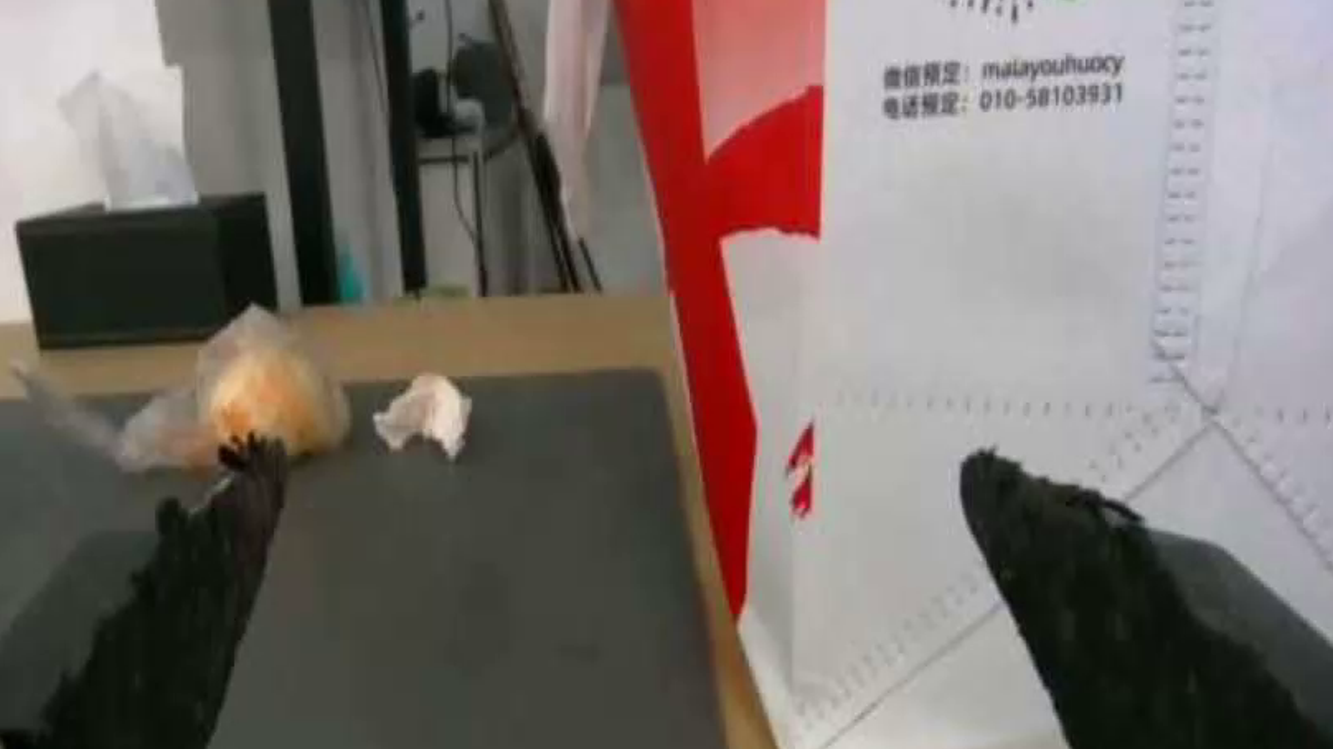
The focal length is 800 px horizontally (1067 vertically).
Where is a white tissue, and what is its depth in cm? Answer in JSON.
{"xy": [433, 408], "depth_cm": 51.5}
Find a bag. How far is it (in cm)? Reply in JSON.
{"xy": [993, 136], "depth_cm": 21.6}
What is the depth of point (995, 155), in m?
0.216
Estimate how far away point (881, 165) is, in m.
0.226
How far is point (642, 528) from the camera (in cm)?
41.7
